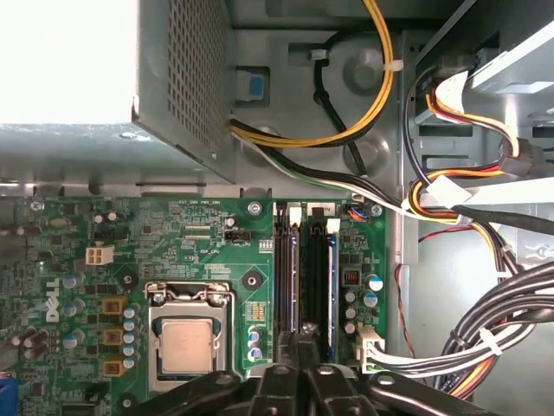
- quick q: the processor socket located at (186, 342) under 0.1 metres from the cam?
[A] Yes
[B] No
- B
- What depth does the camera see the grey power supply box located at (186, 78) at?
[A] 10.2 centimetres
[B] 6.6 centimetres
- A
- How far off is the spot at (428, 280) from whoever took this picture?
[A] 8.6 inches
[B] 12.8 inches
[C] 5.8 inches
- A
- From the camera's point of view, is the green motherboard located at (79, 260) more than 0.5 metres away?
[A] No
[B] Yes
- A
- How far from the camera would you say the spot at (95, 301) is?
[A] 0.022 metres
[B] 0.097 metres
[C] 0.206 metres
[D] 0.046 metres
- C
